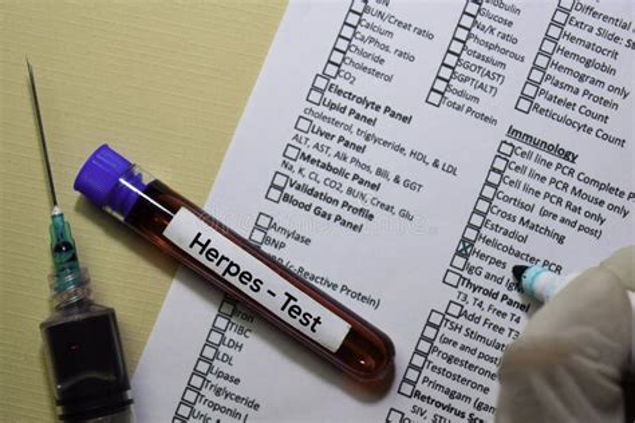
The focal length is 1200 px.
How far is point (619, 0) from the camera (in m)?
0.29
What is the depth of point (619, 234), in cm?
28.5
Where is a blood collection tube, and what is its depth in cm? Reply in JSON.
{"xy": [233, 265], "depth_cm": 28.0}
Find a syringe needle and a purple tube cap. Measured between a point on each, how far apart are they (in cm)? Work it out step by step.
Syringe needle: pixel (42, 135), depth ≈ 29.2 cm
Purple tube cap: pixel (101, 174), depth ≈ 28.2 cm
Offset in the image plane ≈ 1.9 cm
Depth offset = 29.2 - 28.2 = 1.0 cm
Straight-line distance = sqrt(offset in the image plane^2 + depth offset^2) = sqrt(1.9^2 + 1.0^2) = 2.1 cm
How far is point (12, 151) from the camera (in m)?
0.29
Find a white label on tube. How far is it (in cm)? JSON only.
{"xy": [256, 280], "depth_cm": 28.0}
